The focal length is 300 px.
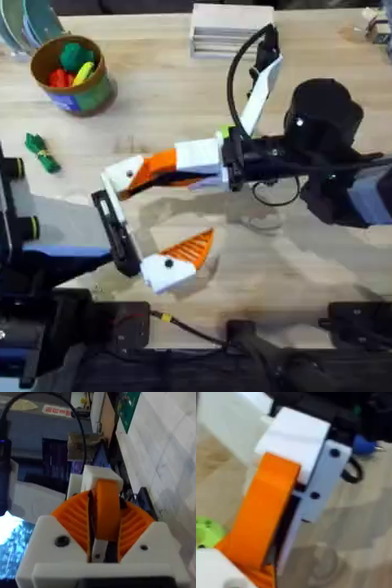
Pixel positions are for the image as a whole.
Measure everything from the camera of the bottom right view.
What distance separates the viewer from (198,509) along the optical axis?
1.464 feet

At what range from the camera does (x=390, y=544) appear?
1.411ft

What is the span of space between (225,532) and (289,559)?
8.9 cm

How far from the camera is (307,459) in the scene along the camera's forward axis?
168mm

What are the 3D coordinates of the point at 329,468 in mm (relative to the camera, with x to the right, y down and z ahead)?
(24, -14, 213)

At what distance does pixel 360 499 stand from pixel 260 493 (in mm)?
391

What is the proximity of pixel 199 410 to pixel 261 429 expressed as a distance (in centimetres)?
8.1

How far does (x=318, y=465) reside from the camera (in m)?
0.211

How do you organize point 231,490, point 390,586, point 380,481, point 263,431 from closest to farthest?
point 263,431
point 390,586
point 231,490
point 380,481

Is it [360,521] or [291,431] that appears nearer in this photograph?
[291,431]

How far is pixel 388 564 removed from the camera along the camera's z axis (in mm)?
396

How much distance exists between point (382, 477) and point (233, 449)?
1.266 ft

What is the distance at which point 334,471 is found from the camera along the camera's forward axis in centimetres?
21.5

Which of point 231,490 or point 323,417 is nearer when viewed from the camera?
point 323,417

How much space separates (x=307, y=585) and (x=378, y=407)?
20.5 cm

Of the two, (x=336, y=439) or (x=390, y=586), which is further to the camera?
(x=390, y=586)

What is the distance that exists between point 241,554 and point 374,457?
21.76 inches

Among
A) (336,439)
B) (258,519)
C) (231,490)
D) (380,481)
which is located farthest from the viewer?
(380,481)

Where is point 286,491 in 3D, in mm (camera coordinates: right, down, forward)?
(-4, 1, 148)

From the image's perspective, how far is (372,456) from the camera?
65.8 centimetres

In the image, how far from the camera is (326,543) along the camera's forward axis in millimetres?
417

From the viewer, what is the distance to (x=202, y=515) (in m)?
0.436

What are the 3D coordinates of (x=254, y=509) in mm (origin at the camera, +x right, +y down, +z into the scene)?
(-19, 9, 144)
